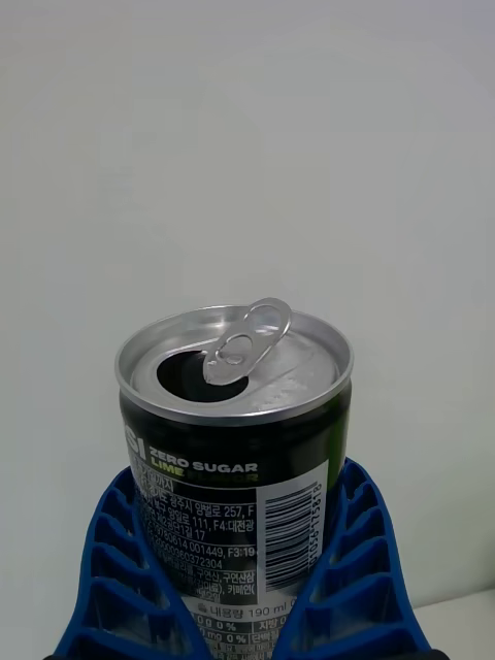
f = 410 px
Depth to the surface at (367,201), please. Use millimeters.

About 295 millimeters.

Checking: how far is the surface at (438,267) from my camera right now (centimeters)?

About 32.1 centimeters.

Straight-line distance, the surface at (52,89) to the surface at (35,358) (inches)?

About 6.6 inches.

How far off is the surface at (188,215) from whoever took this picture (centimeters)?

About 27.2 centimeters.

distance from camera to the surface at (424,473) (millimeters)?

About 385 millimeters.

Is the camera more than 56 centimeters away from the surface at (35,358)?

Nope.

